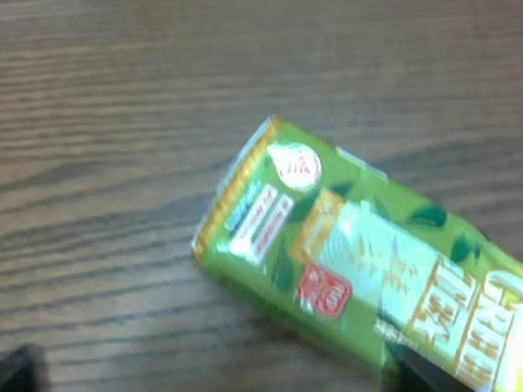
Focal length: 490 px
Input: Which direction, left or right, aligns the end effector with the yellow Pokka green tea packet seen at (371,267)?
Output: right
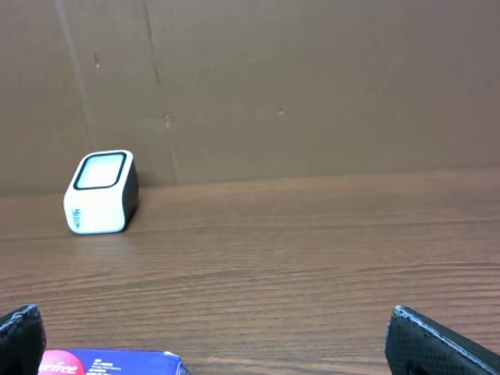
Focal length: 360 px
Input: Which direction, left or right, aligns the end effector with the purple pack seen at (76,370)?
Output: left
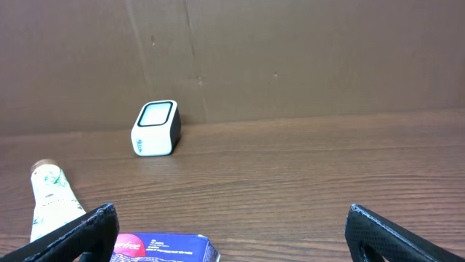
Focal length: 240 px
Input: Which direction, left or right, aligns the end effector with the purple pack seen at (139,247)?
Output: left
